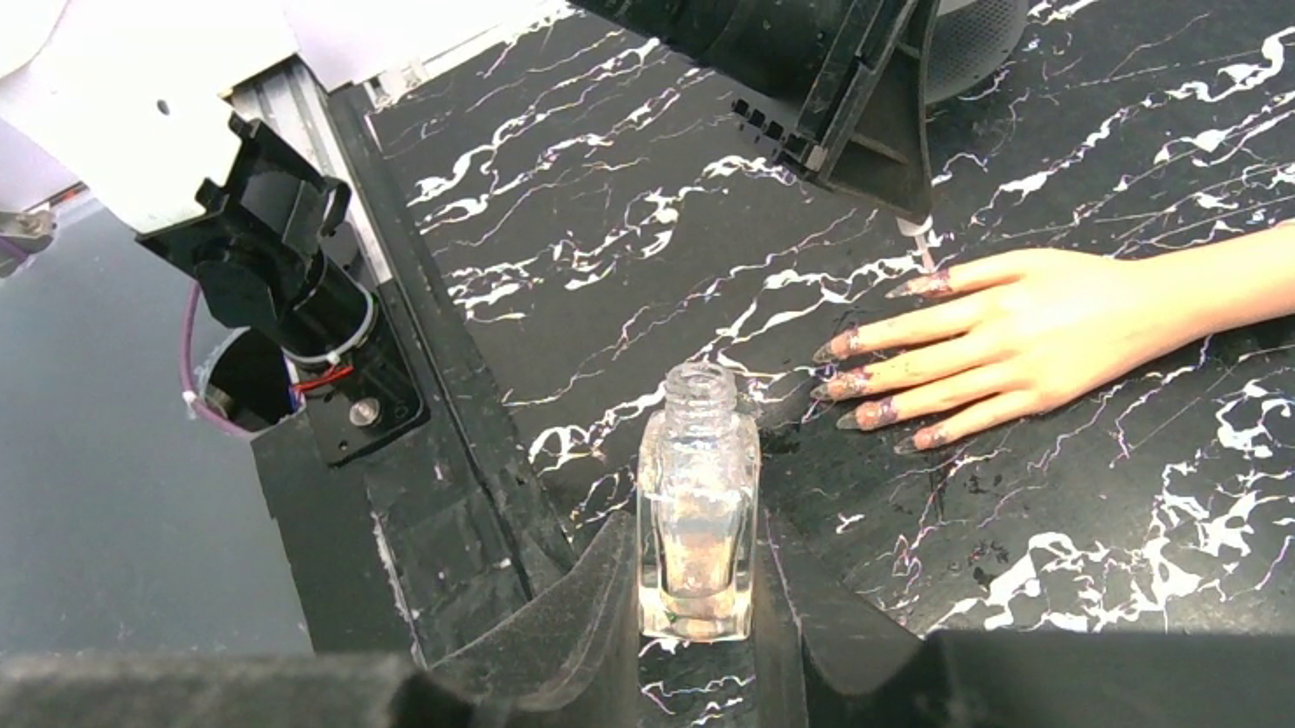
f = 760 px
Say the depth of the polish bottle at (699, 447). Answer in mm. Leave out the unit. 127
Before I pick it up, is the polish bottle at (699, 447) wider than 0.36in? Yes
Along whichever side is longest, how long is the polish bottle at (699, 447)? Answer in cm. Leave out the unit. 4.9
